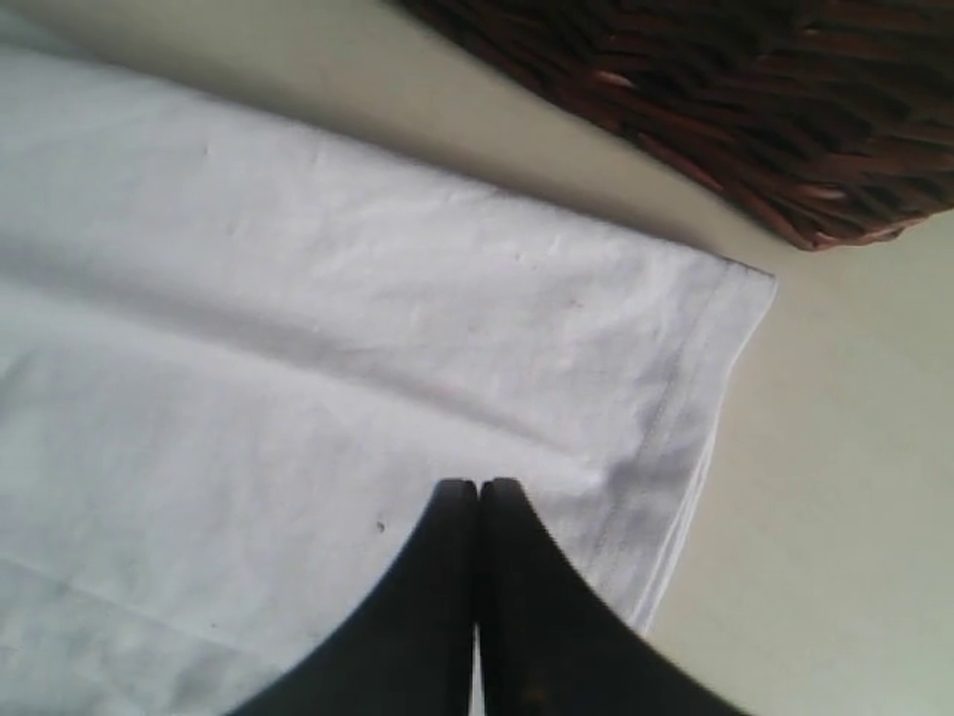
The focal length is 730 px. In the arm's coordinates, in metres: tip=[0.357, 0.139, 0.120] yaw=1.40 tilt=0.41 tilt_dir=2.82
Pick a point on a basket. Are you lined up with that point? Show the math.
Basket: at (807, 111)
Where the gripper would land: (437, 440)
Gap right in the picture ≈ 0.100 m
Gap up in the picture ≈ 0.101 m
Picture right, in the arm's axes = (cos(yaw), sin(yaw)) = (cos(1.40), sin(1.40)) = (0.170, 0.985)
Picture up, in the arm's axes = (-sin(yaw), cos(yaw)) = (-0.985, 0.170)
Move = gap right × picture right + gap up × picture up = 0.100 × (0.170, 0.985) + 0.101 × (-0.985, 0.170) = (-0.082, 0.116) m
Goal = tip + move = (0.357, 0.139) + (-0.082, 0.116) = (0.275, 0.255) m
Length of the move = √((-0.082)² + 0.116²) = 0.142 m
Lined up (within 0.02 m)? 0.142 ≥ 0.02, so no
